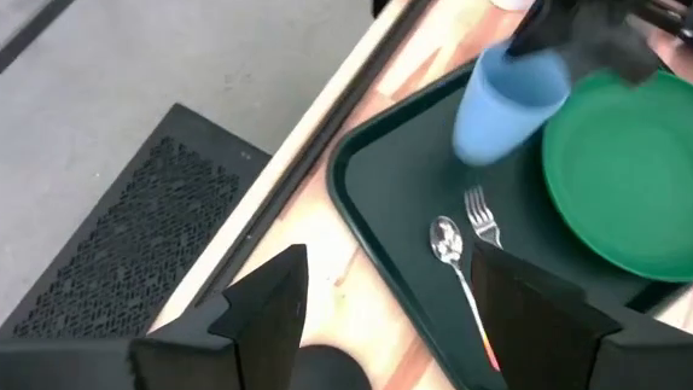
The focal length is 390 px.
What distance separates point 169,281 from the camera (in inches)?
27.17

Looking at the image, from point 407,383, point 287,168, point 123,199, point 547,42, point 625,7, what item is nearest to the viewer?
point 625,7

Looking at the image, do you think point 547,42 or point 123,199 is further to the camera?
point 123,199

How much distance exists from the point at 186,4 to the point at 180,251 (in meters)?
1.238

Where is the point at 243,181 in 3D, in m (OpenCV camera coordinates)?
(-0.193, -0.025, 0.736)

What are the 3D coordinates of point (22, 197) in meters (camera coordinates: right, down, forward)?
(-1.097, 0.008, 1.326)

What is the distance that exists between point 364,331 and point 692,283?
1.180 feet

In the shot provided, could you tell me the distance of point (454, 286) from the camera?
1.402 ft

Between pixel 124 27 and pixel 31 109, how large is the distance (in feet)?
1.474

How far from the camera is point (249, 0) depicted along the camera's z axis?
1.543 meters

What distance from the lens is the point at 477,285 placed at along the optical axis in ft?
0.328

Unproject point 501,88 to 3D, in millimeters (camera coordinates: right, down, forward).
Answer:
(147, -101, 368)

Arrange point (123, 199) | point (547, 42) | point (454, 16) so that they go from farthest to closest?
1. point (123, 199)
2. point (454, 16)
3. point (547, 42)

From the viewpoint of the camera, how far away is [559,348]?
67 mm

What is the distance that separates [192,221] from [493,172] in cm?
52.9

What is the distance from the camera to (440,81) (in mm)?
472

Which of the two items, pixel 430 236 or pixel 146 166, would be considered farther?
pixel 146 166

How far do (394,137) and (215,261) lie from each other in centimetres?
24.9

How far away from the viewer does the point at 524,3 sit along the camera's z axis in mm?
507

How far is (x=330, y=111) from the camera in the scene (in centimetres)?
46.5

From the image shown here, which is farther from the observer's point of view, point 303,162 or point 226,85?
point 226,85

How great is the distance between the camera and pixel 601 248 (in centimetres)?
42.1

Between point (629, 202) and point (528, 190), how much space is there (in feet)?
0.396
